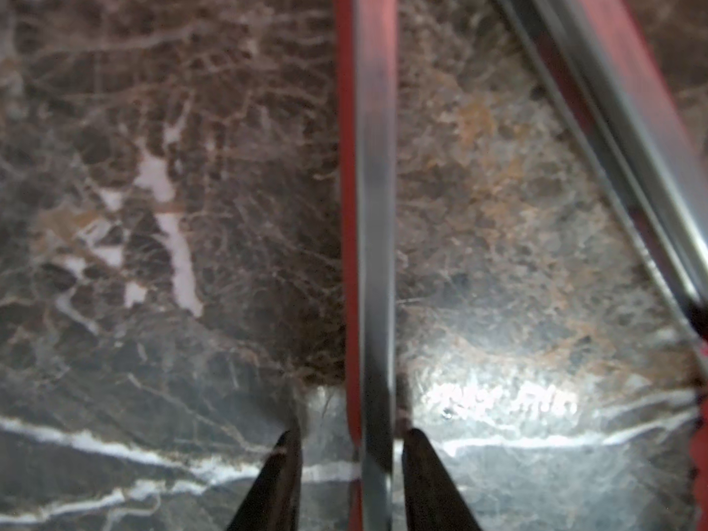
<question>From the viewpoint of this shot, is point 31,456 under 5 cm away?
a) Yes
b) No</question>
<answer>b</answer>
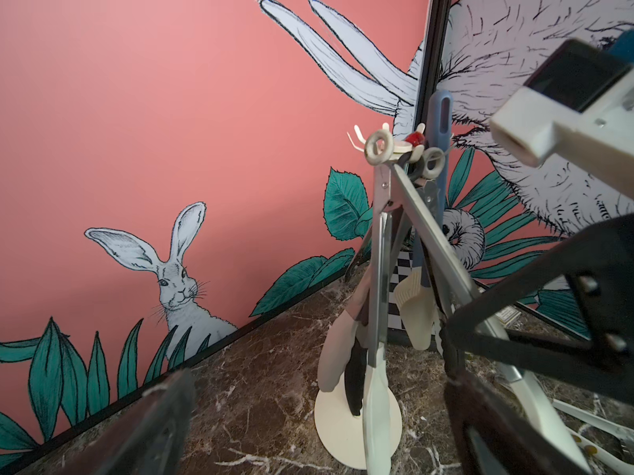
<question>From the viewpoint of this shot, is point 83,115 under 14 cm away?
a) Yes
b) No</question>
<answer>b</answer>
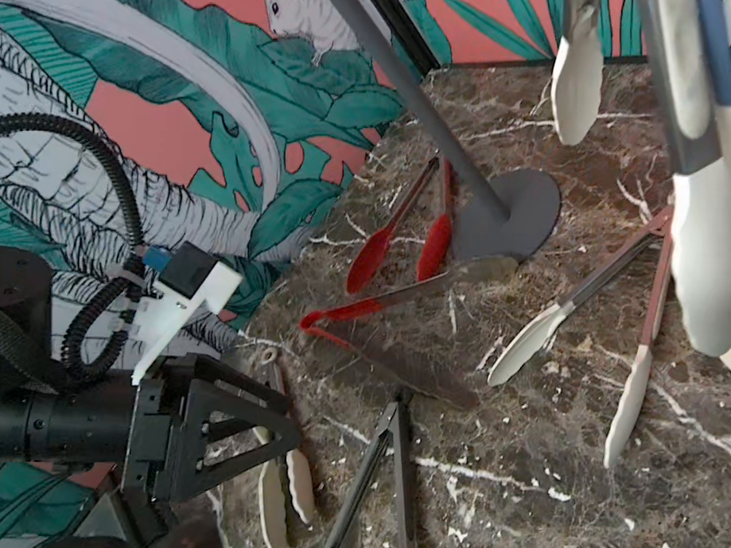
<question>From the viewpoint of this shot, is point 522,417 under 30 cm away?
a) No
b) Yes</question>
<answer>a</answer>
